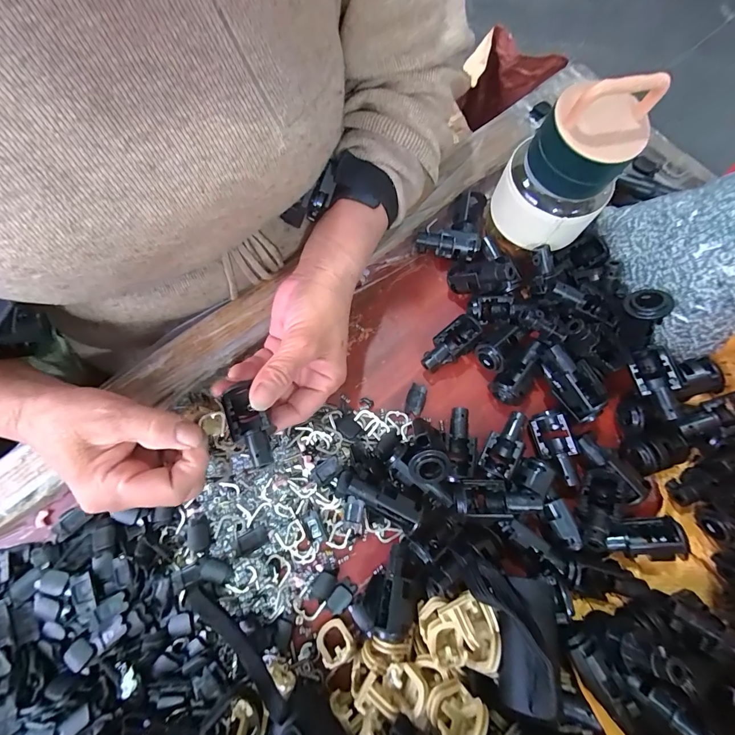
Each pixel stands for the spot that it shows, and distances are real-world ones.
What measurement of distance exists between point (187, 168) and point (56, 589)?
0.27m

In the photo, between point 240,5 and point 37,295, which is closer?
point 240,5

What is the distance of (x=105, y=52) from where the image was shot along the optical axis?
0.14 meters

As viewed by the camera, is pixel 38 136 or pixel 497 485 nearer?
pixel 38 136

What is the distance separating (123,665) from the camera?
221mm

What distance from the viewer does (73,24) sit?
0.425 feet

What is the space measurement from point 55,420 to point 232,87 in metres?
0.19

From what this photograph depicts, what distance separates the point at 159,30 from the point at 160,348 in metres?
0.20

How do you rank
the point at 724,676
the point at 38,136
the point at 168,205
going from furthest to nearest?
the point at 724,676
the point at 168,205
the point at 38,136

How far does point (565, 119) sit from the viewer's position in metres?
0.22

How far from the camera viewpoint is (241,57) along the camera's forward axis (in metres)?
0.16

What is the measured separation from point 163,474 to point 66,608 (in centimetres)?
13.1

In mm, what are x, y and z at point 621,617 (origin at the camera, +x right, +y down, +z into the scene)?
(163, 160, 229)

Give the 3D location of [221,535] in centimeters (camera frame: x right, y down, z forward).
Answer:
(-10.2, 11.8, 25.0)

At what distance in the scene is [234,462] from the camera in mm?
273

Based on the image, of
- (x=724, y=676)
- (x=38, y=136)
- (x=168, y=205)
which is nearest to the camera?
(x=38, y=136)

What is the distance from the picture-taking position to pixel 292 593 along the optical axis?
0.25m

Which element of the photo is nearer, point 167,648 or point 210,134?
point 210,134

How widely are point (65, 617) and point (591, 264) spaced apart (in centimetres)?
45.6

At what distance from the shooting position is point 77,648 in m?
0.23

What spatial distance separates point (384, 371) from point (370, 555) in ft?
0.45

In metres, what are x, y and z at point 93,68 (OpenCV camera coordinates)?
(-0.106, -0.116, 0.138)

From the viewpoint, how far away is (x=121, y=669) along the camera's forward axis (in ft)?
0.72
